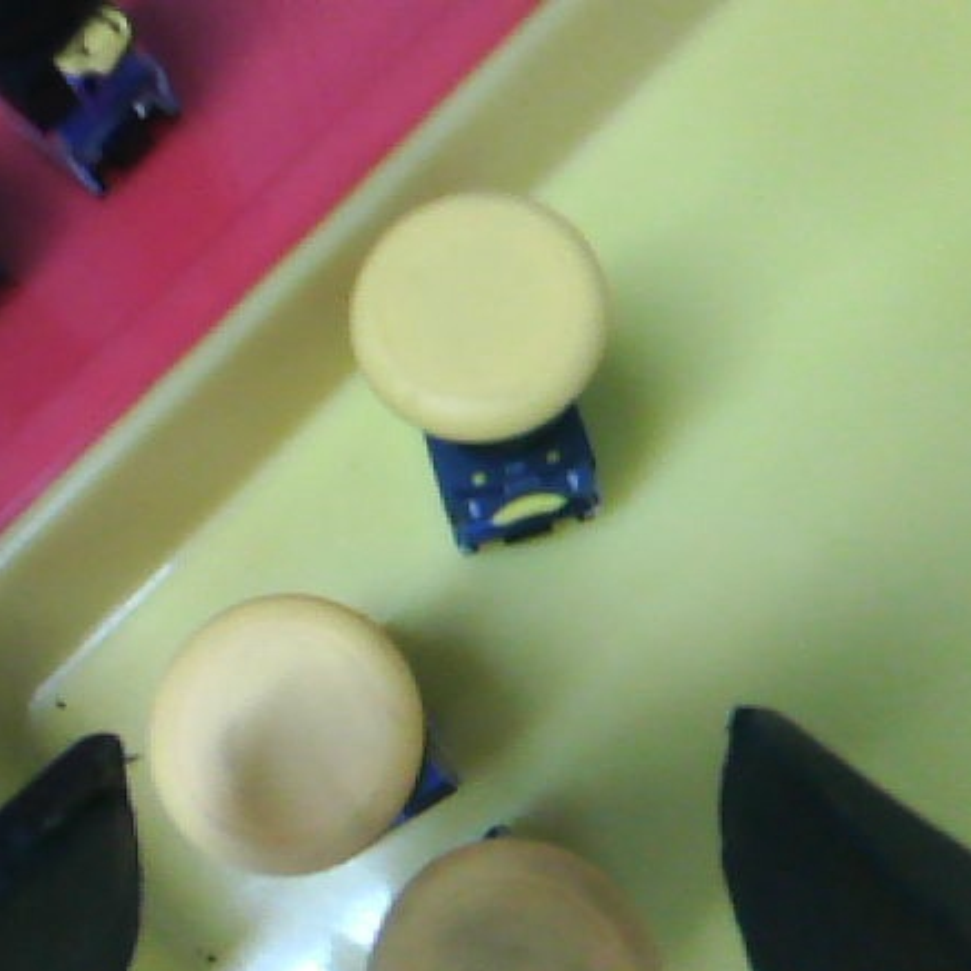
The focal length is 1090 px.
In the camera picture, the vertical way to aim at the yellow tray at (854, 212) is up.
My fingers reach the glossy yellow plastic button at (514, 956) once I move 1 cm to the right, 4 cm down and 2 cm forward.
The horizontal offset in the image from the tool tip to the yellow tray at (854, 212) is 9 cm to the right.
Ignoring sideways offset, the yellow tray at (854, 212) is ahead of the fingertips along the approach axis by 15 cm.
